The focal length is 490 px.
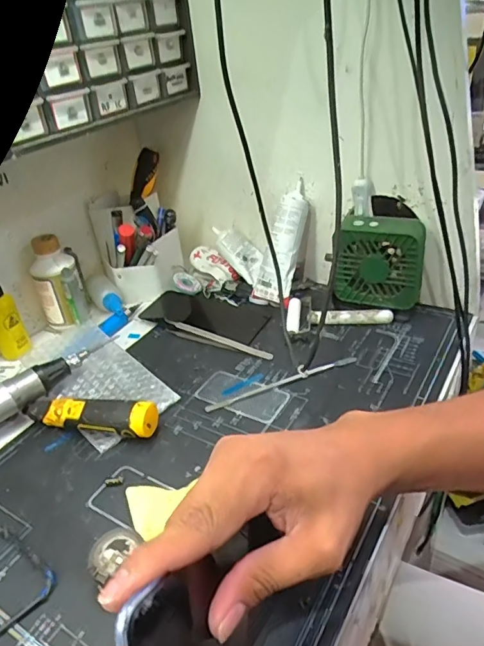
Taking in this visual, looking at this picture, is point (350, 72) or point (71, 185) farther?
point (71, 185)

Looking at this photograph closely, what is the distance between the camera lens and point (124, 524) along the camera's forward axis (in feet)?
1.242

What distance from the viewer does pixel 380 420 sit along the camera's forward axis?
1.022ft

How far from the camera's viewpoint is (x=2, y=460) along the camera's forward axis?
0.448 metres

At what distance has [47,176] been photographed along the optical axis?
25.87 inches

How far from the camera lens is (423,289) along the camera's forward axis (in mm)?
591

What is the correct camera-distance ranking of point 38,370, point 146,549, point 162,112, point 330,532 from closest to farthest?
1. point 146,549
2. point 330,532
3. point 38,370
4. point 162,112

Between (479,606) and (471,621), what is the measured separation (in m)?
0.026

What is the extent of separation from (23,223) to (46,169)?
0.079 metres

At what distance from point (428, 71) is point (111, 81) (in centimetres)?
31.5

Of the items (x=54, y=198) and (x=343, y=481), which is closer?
(x=343, y=481)

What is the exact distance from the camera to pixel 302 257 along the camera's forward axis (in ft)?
2.137

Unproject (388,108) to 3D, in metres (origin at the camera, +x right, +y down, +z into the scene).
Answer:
(0.145, -0.213, 0.484)

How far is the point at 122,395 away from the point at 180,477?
0.124 metres

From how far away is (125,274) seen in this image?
0.646 m

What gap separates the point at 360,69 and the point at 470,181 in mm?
163

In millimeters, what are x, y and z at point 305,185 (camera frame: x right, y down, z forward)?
(78, -167, 591)

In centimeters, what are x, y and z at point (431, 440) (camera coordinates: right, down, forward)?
(11.4, 7.0, 29.2)

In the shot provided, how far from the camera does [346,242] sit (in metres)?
0.544

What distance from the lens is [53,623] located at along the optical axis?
321 millimetres

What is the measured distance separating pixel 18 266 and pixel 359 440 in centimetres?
47.6

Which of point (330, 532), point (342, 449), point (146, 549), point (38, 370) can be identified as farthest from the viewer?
point (38, 370)

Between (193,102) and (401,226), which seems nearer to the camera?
(401,226)
